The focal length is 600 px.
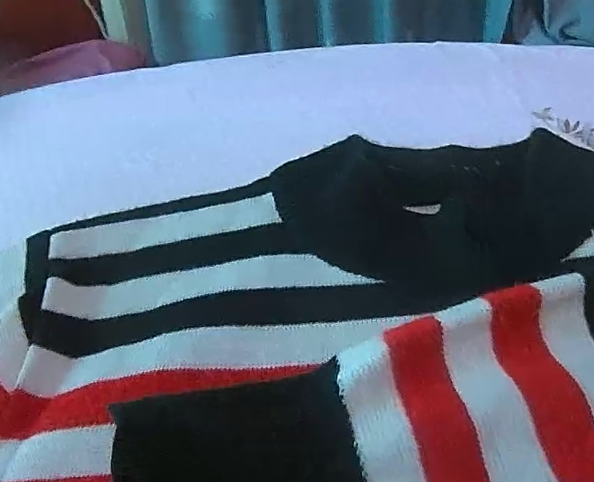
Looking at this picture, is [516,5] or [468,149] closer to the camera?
[468,149]

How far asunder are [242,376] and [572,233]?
0.136 metres

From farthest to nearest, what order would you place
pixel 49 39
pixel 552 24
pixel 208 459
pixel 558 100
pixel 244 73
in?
pixel 49 39 → pixel 552 24 → pixel 244 73 → pixel 558 100 → pixel 208 459

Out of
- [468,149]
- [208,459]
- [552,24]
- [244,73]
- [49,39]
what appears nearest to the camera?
[208,459]

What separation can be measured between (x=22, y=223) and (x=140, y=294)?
0.113m

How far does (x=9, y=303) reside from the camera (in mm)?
225

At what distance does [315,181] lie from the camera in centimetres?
25.9

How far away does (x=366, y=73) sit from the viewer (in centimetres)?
37.1

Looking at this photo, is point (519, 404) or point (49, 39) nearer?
point (519, 404)

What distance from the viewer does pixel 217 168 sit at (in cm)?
29.4

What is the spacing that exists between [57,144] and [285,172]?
177mm

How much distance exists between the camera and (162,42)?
138.3 centimetres

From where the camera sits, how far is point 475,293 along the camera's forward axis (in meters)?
0.195

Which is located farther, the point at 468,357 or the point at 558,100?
the point at 558,100

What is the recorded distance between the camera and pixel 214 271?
226 mm

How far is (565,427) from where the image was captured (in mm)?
145

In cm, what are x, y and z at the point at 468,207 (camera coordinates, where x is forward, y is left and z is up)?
(23.4, -6.8, 1.4)

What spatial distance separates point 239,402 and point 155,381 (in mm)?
35

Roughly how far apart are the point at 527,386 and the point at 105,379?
133 mm

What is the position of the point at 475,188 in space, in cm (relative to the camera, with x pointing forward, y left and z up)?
(24.4, -7.4, 2.3)

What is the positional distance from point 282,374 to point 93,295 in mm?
90

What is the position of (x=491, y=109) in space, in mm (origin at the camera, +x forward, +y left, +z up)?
(314, -103, 75)

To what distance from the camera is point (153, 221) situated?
0.260 m
